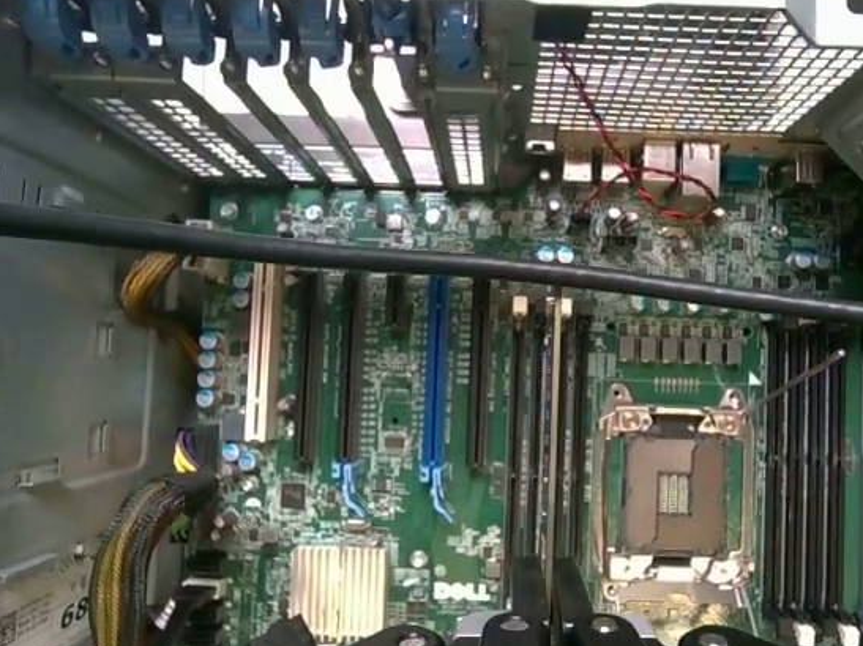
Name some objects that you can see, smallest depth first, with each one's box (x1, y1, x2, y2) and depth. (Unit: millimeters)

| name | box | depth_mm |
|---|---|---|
| blue plastic latch | [434, 0, 480, 74] | 185 |
| black yellow cable bundle | [118, 252, 199, 362] | 233 |
| blue expansion slot | [420, 276, 454, 522] | 287 |
| black memory slot | [762, 325, 786, 618] | 293 |
| black memory slot | [827, 332, 849, 613] | 293 |
| black memory slot | [293, 271, 325, 463] | 294 |
| black memory slot | [566, 315, 592, 561] | 296 |
| black memory slot | [336, 273, 366, 463] | 297 |
| black memory slot | [503, 320, 525, 597] | 298 |
| black memory slot | [467, 279, 491, 473] | 298 |
| black memory slot | [806, 326, 827, 618] | 298 |

